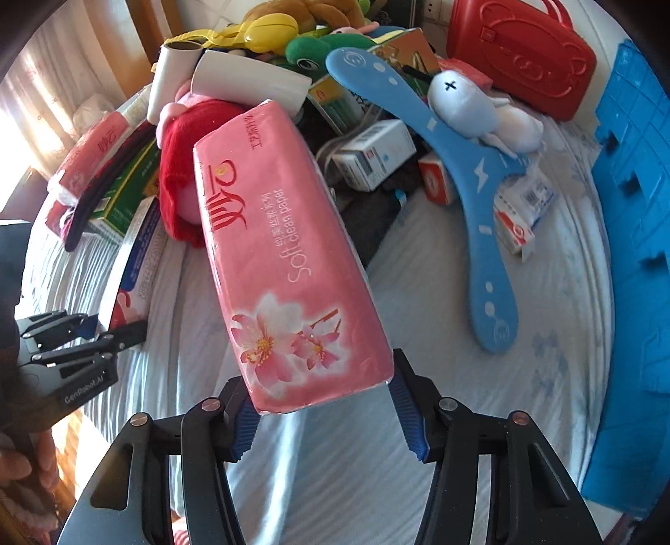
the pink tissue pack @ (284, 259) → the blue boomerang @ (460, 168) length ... 17.2 centimeters.
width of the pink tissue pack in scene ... 4.8 centimeters.
